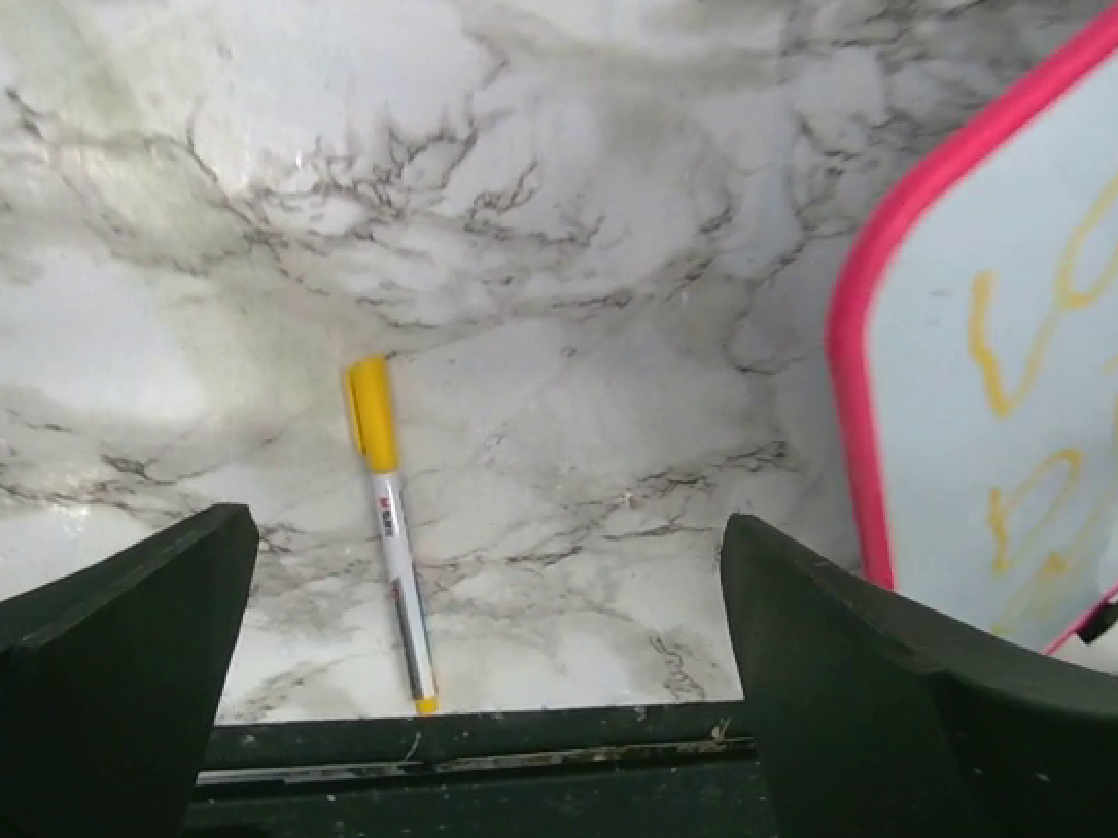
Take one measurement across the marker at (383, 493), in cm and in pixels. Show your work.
Actual size ≈ 13.9 cm
Edges: (363, 360), (418, 712)
Size in pixels = √((418 − 363)² + (712 − 360)²) = 356 px
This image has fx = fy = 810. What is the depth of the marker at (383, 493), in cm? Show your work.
Depth = focal length × actual size / size in pixels = 810 × 13.9 / 356 = 31.6 cm
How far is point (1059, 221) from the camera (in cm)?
15.8
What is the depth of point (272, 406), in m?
0.287
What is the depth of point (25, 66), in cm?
24.9
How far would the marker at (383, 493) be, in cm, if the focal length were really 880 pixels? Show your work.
Depth = focal length × actual size / size in pixels = 880 × 13.9 / 356 = 34.4 cm
